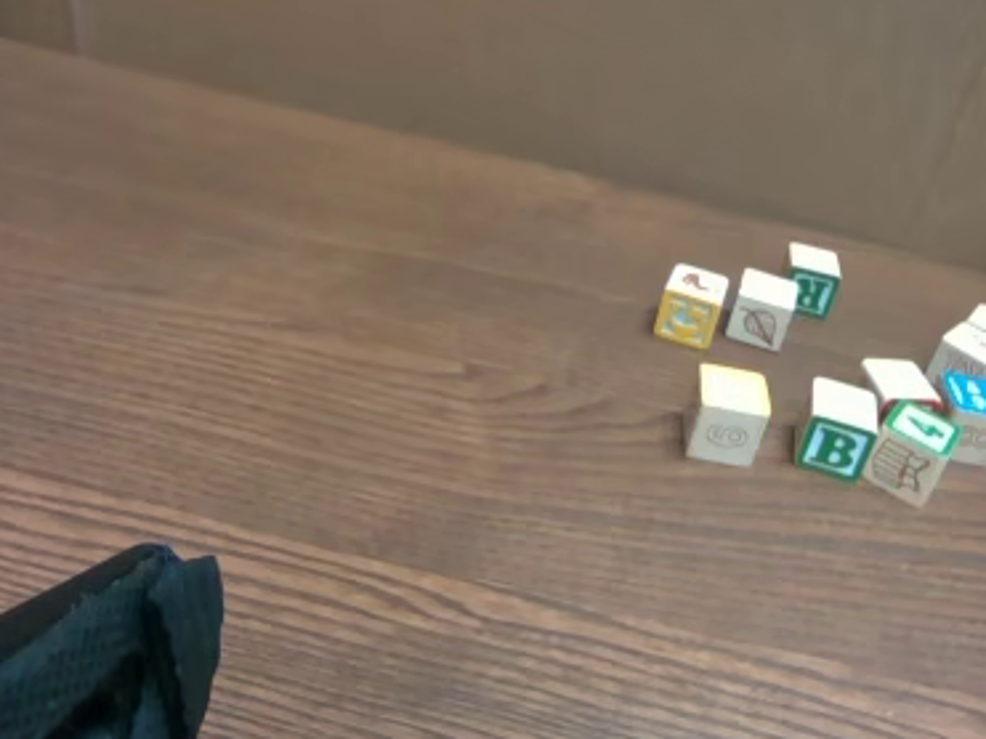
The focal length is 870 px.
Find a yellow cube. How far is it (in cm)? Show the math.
Location: (697, 288)
Opposite edges: (679, 340), (703, 270)
Size in the image = √((703 - 679)² + (340 - 270)²) = 74 px
Physical size ≈ 4.0 cm
Distance = focal length × physical size / size in the image = 870 × 4.0 / 74 = 47.0 cm
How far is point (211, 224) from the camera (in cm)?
46.6
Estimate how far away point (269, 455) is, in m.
0.330
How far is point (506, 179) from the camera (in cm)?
59.1
